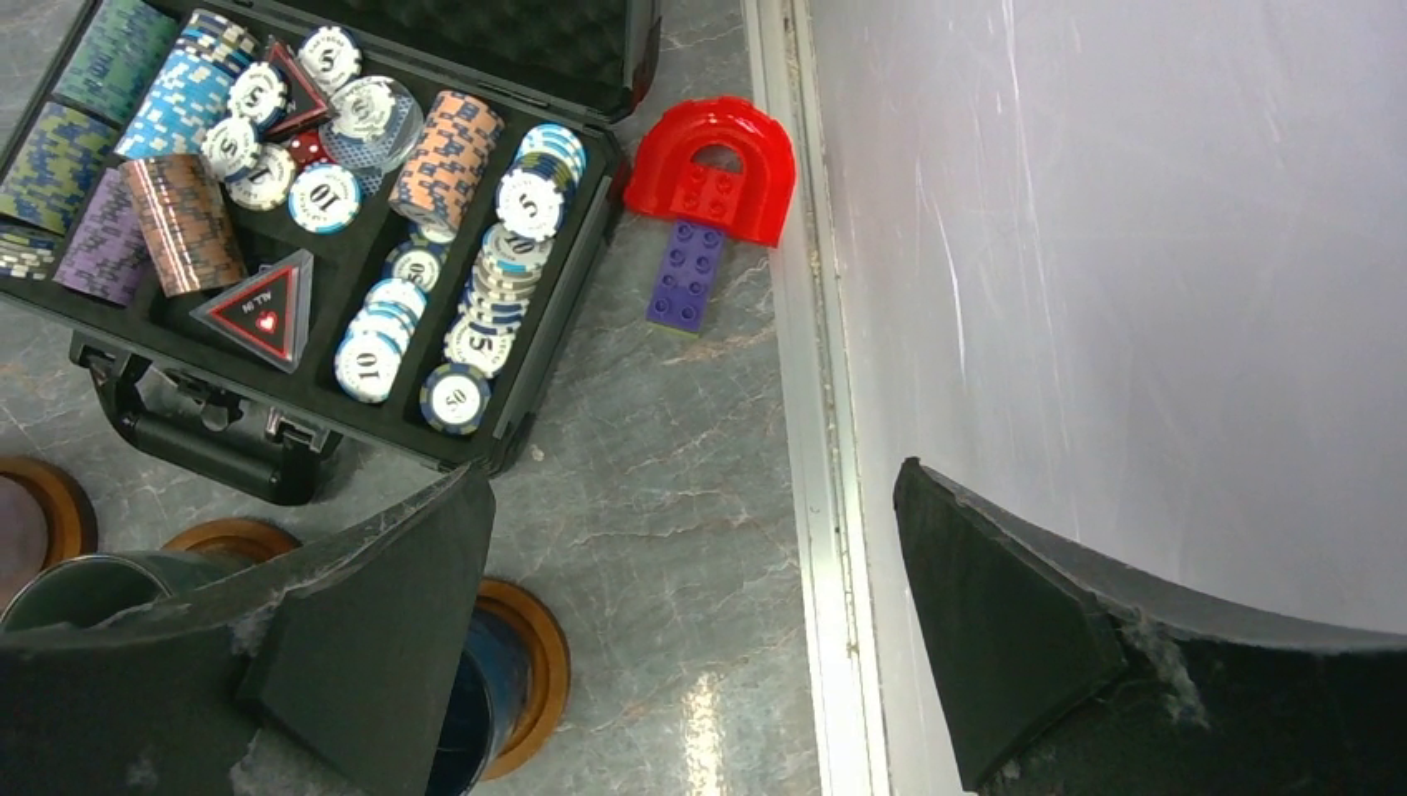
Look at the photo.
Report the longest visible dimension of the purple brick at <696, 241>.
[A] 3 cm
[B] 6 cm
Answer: [B] 6 cm
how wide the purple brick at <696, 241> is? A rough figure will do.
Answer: 3 cm
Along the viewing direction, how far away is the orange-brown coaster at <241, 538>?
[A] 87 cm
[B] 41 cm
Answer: [B] 41 cm
